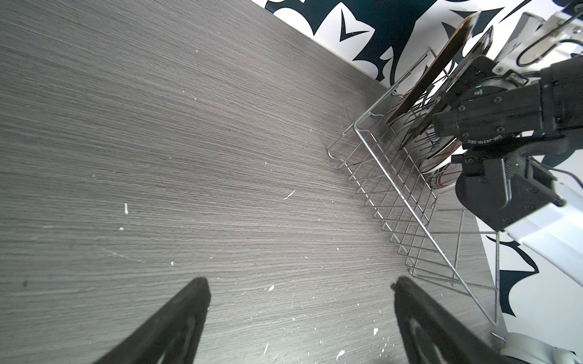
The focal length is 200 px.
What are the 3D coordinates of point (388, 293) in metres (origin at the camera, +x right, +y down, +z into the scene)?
(0.156, 0.195, 0.355)

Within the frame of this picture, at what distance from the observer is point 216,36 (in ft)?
1.017

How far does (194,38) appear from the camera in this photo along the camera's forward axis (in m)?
0.286

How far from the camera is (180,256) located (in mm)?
212

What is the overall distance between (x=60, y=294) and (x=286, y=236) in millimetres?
212

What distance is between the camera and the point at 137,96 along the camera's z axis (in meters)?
0.226

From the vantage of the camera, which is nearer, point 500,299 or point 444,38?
point 444,38

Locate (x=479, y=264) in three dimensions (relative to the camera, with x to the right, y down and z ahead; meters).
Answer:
(0.503, 0.237, 0.567)

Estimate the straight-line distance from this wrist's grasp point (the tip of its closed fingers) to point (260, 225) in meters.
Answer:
0.181

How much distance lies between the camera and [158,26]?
0.260 meters

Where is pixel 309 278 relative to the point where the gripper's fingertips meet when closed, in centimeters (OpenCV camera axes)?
(1.6, 8.5, 19.0)

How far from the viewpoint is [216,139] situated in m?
0.267

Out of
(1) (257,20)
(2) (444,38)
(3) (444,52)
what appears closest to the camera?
(3) (444,52)

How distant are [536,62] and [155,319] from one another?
40.9 cm

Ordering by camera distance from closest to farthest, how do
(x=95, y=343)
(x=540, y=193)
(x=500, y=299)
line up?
(x=95, y=343) → (x=540, y=193) → (x=500, y=299)

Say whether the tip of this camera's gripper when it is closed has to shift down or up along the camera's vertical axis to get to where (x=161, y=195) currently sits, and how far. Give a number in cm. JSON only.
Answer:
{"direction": "up", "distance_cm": 3.0}

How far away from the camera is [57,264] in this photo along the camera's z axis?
0.549 feet

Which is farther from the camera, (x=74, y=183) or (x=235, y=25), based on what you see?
(x=235, y=25)

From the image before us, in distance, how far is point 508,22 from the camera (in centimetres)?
45.5

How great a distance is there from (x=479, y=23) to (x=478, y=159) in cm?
44.5

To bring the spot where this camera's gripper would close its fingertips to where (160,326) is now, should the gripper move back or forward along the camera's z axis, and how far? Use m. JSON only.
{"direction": "back", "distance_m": 0.028}

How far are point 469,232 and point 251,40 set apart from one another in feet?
2.426

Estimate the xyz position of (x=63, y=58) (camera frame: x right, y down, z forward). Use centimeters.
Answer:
(-23.2, -10.6, 20.0)

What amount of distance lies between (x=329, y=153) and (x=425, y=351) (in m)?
0.310

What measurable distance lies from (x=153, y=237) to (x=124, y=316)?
0.064 m

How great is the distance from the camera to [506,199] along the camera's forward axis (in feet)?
0.665
